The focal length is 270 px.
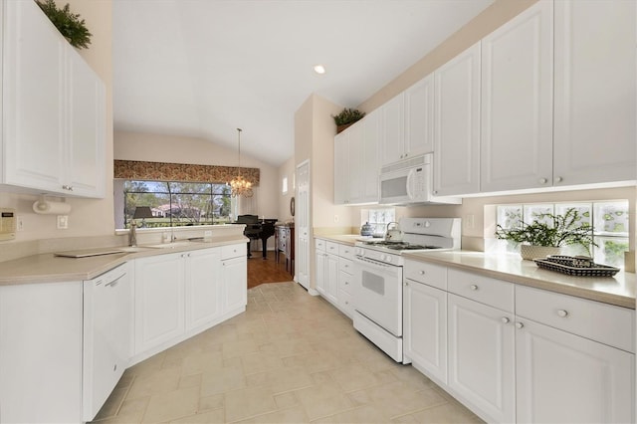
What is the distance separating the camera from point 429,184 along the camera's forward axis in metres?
2.32

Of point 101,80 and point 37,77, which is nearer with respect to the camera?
point 37,77

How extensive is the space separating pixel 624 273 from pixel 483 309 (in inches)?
27.6

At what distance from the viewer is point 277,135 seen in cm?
645

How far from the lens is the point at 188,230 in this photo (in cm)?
320

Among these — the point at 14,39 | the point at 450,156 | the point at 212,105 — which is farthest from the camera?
the point at 212,105

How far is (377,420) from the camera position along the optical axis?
5.34 ft

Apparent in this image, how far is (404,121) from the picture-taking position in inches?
104

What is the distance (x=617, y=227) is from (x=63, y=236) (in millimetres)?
3804

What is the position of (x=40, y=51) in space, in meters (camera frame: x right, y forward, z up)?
(-1.61, 1.57, 0.93)

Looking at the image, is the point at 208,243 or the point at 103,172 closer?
the point at 103,172

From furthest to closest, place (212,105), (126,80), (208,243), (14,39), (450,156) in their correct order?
1. (212,105)
2. (126,80)
3. (208,243)
4. (450,156)
5. (14,39)

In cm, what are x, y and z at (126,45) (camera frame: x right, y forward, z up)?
(-272, 385, 236)

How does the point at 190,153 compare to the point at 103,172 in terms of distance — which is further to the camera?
the point at 190,153

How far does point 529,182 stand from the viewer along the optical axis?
157 centimetres

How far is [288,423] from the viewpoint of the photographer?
5.28 feet

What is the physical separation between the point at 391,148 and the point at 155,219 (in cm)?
799

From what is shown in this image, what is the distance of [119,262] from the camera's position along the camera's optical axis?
6.28ft

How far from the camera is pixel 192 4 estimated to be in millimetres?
2920

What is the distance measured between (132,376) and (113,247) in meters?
1.09

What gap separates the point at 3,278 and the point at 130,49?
3919 millimetres

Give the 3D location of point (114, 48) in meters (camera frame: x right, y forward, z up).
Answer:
(-2.95, 3.93, 2.37)

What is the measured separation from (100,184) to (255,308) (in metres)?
2.22
